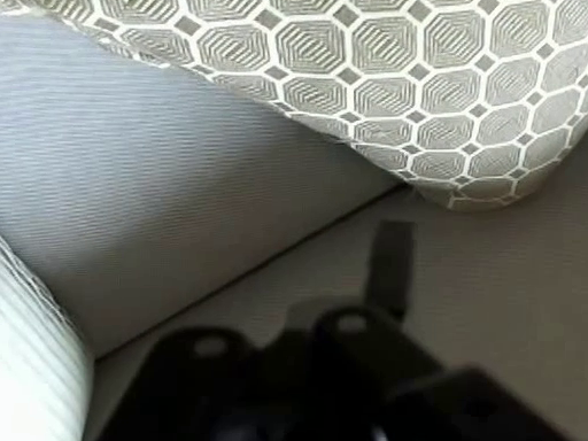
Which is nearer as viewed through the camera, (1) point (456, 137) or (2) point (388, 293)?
(2) point (388, 293)

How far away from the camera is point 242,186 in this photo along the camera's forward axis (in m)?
0.73

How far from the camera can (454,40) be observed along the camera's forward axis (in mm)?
519

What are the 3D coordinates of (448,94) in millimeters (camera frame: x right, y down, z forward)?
(103, -84, 553)

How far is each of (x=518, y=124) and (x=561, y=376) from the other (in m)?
0.21

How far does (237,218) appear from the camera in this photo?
2.461 feet

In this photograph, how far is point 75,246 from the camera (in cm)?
71.6

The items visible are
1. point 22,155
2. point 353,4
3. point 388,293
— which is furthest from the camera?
point 22,155

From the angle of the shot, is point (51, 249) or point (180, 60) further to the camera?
point (51, 249)

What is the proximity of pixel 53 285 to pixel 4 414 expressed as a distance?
12.3 centimetres

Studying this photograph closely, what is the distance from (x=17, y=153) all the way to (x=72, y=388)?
191 mm

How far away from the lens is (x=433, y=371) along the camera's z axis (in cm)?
10.5

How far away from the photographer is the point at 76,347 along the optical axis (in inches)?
29.06

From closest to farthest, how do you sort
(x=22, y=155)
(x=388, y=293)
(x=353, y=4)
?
(x=388, y=293)
(x=353, y=4)
(x=22, y=155)

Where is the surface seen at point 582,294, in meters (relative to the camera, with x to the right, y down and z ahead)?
(0.236, 0.062, 0.666)

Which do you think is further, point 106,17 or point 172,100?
point 172,100

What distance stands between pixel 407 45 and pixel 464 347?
280 millimetres

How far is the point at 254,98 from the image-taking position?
0.56 meters

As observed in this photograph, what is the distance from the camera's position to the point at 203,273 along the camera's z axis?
30.38 inches

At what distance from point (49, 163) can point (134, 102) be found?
7.7cm

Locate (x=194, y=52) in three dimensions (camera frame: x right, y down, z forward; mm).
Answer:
(-57, -100, 515)

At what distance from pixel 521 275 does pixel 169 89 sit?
1.053 ft

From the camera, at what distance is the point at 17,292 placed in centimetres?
67.1
